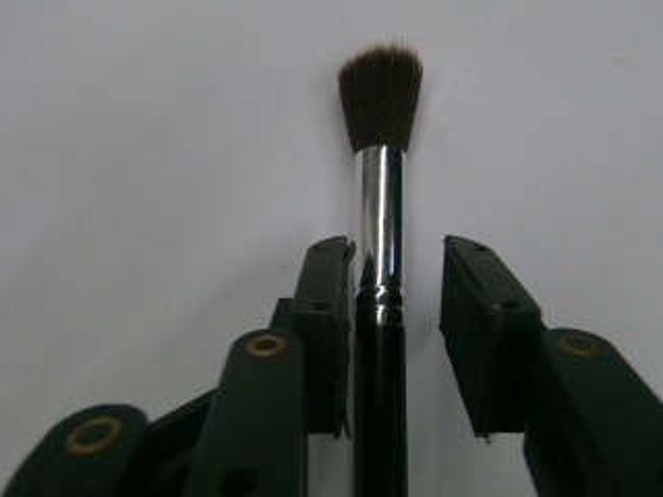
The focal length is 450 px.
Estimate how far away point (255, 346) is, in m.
0.07
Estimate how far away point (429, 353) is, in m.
0.11
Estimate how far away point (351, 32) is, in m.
0.14
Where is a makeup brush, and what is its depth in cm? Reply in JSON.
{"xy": [378, 77], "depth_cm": 10.6}
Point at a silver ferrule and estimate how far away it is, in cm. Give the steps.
Pixel: (378, 166)
Edges: (380, 145), (380, 324)
Size in pixels = 324 − 145 = 179 px
Real size ≈ 4.0 cm
Distance = focal length × real size ÷ size in pixels = 450 × 4.0 ÷ 179 = 10.1 cm
